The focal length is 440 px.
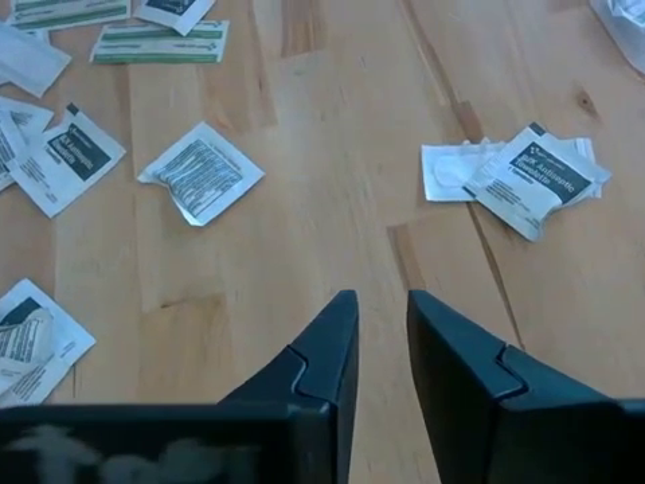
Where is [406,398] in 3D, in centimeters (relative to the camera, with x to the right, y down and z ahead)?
(3.8, 7.0, 19.3)

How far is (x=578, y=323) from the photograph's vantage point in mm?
193

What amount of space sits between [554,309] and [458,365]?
15.2cm

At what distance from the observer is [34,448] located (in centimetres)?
3.5

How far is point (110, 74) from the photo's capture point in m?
0.288

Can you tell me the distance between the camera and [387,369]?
199 millimetres

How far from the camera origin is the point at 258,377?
0.066m

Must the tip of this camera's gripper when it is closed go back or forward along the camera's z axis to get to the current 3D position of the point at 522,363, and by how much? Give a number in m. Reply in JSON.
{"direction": "back", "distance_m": 0.041}

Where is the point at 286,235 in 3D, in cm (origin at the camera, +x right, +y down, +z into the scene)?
(-1.8, -0.3, 23.0)

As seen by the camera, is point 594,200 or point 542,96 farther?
point 542,96

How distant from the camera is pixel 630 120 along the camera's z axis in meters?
0.226

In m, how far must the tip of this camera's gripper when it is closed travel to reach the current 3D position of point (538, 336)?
0.120

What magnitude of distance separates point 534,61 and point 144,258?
0.810 ft

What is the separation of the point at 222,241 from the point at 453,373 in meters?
0.177

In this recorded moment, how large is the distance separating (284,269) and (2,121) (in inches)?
8.12

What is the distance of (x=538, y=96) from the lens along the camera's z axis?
0.239m

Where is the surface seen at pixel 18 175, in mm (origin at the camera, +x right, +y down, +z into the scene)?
(-177, -39, 264)

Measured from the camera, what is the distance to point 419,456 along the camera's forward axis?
18.4 centimetres

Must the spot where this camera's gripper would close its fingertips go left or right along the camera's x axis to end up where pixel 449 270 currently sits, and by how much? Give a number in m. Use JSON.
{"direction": "right", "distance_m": 0.045}

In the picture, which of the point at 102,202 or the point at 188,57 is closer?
the point at 102,202

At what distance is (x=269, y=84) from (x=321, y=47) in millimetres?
41

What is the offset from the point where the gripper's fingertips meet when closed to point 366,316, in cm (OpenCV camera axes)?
(0.4, 1.8, 10.0)

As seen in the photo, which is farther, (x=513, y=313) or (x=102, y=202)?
(x=102, y=202)

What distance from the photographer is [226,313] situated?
0.719ft

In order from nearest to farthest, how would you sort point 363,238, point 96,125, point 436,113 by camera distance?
point 363,238 → point 436,113 → point 96,125

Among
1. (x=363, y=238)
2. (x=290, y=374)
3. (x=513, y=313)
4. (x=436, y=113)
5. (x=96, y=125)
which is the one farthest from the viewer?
(x=96, y=125)

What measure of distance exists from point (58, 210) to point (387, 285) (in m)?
0.189
